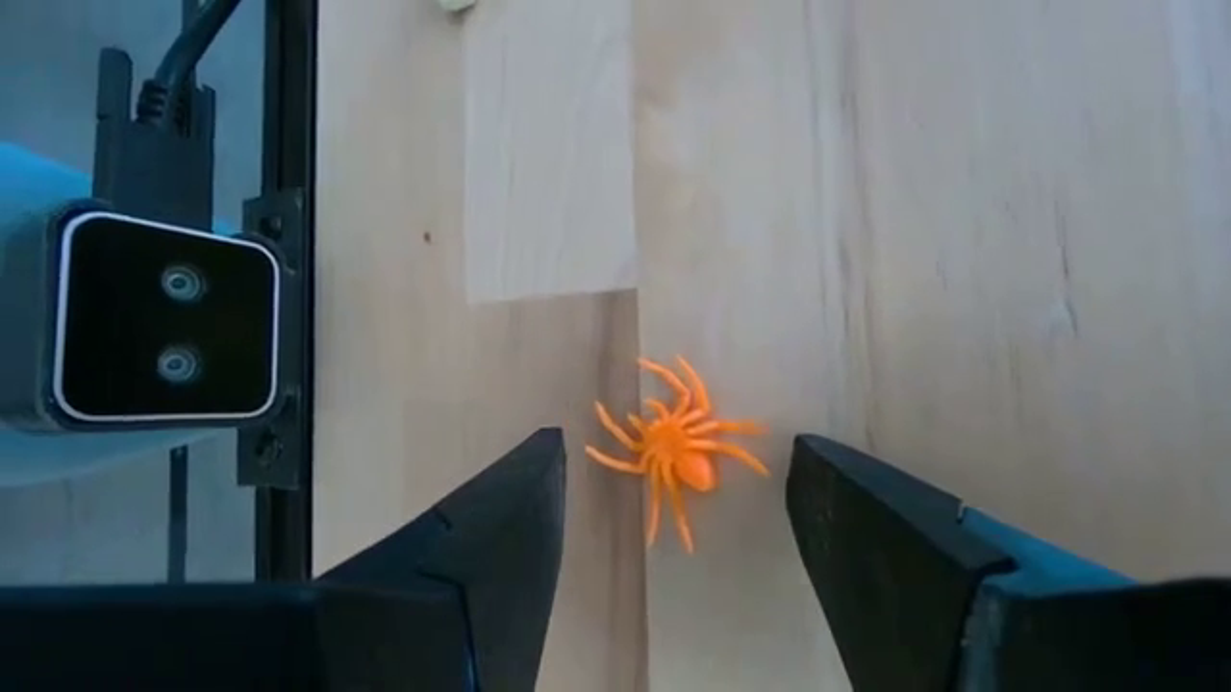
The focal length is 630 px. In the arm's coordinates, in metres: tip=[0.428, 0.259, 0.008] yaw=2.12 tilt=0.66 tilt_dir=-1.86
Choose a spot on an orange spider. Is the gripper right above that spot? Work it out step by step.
Orange spider: at (674, 446)
Going straight down, the gripper lands at: (707, 451)
Error right in the picture ≈ -0.006 m
Error up in the picture ≈ 0.001 m
Picture right, in the arm's axes = (cos(yaw), sin(yaw)) = (cos(2.12), sin(2.12)) = (-0.522, 0.853)
Picture up, in the arm's axes = (-sin(yaw), cos(yaw)) = (-0.853, -0.522)
Move = error right * picture right + error up * picture up = -0.006 * (-0.522, 0.853) + 0.001 * (-0.853, -0.522) = (0.002, -0.006) m
New position = tip + move = (0.428, 0.259) + (0.002, -0.006) = (0.430, 0.253) m
Length of the move = sqrt(0.002^2 + (-0.006)^2) = 0.006 m
Lined up (within 0.02 m)? 0.006 < 0.02, so yes
